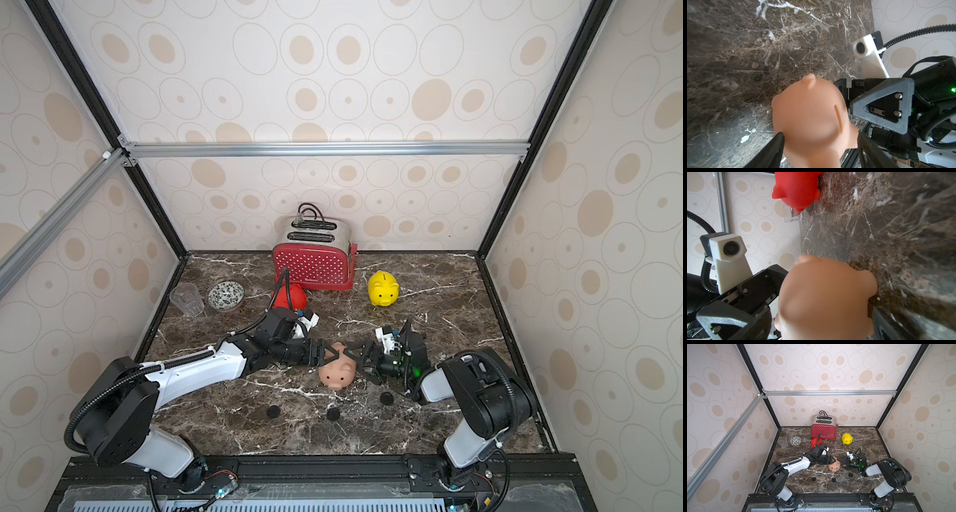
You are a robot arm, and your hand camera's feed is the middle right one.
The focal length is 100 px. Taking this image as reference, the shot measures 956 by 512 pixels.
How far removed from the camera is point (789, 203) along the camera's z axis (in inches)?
9.93

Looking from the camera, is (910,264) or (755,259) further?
(755,259)

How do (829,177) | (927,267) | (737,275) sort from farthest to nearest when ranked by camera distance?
1. (829,177)
2. (737,275)
3. (927,267)

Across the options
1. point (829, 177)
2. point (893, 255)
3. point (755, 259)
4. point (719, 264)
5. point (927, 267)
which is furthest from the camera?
point (755, 259)

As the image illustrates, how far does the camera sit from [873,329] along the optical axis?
0.364 ft

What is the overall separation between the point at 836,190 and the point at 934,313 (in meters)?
0.187

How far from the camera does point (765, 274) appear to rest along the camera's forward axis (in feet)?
0.649

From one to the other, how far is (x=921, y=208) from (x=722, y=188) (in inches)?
34.18

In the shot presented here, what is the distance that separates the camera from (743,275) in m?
0.177

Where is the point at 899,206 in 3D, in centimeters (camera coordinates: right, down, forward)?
(6.4, -3.8, 8.3)

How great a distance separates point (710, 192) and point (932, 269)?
93.8 centimetres

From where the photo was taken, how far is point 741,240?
163 mm

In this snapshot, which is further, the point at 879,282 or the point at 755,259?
the point at 755,259

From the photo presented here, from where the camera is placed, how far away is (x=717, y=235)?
142mm

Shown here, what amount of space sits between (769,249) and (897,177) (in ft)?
2.431

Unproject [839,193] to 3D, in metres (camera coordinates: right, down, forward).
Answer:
(0.030, -0.098, 0.171)

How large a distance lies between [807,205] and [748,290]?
218mm

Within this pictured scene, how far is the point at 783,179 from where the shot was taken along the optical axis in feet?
0.726

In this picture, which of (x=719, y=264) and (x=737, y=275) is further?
(x=737, y=275)

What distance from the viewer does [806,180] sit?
0.224m

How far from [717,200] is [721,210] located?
74mm

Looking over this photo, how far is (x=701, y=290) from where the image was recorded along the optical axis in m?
0.175

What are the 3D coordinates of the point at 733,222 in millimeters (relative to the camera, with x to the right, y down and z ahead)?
(-533, -190, 624)
